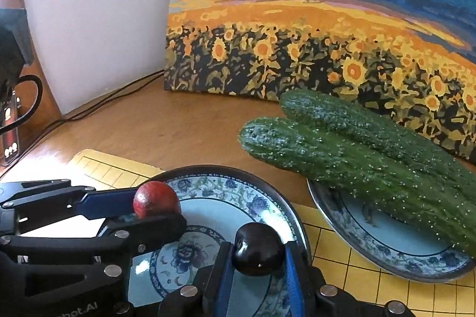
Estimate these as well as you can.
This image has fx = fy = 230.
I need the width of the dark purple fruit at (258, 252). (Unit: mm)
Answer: Roughly 25 mm.
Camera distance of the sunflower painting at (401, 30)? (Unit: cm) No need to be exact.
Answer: Estimated at 16 cm.
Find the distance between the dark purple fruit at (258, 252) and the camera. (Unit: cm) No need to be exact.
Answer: 11 cm or so.
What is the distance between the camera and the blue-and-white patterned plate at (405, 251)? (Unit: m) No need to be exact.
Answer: The depth is 0.13 m.
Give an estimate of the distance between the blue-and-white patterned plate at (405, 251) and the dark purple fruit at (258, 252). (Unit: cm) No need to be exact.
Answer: ~10 cm
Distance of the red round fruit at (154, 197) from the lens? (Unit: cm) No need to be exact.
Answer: About 12 cm from the camera.
